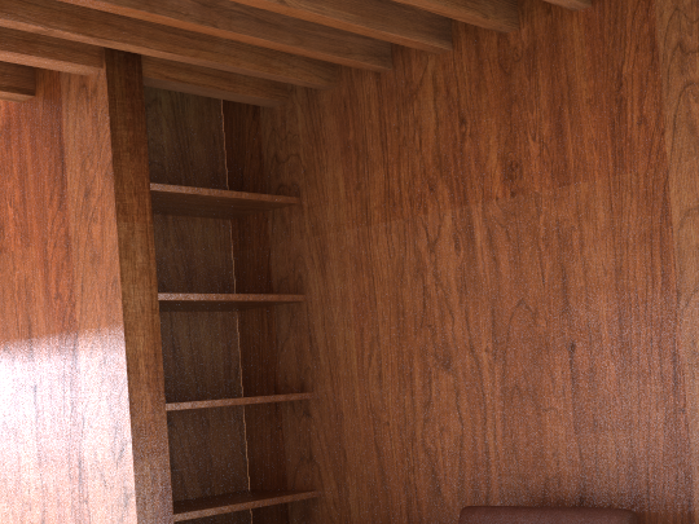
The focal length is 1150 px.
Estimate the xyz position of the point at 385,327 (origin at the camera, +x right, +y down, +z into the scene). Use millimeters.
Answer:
(130, 241, 4171)

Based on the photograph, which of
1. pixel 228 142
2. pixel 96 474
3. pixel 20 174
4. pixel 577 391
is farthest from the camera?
pixel 228 142

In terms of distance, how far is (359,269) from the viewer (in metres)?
4.27

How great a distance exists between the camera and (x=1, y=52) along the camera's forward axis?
372 cm

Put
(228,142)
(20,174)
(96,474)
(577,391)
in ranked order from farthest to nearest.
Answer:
(228,142)
(20,174)
(96,474)
(577,391)

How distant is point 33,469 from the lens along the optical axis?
423 centimetres

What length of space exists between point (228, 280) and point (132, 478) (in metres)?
1.16

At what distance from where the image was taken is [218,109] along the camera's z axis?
4826 mm

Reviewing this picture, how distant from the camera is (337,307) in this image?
434 cm

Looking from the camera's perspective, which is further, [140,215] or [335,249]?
[335,249]

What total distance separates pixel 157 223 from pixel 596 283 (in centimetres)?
181

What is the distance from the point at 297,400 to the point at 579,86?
1674 mm

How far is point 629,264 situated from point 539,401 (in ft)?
1.80

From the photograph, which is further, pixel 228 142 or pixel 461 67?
pixel 228 142

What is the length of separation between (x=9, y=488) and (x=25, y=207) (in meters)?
1.05

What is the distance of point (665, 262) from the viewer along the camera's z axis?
3385mm

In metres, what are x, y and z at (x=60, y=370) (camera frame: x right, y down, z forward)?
(-1.02, 0.39, 4.11)

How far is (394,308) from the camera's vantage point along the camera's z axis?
163 inches

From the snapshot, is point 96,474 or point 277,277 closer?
point 96,474

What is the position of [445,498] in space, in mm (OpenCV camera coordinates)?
(336, 827, 3947)

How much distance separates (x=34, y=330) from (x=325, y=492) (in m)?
1.23

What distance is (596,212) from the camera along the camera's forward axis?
3561 millimetres

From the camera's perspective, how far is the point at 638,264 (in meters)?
3.45
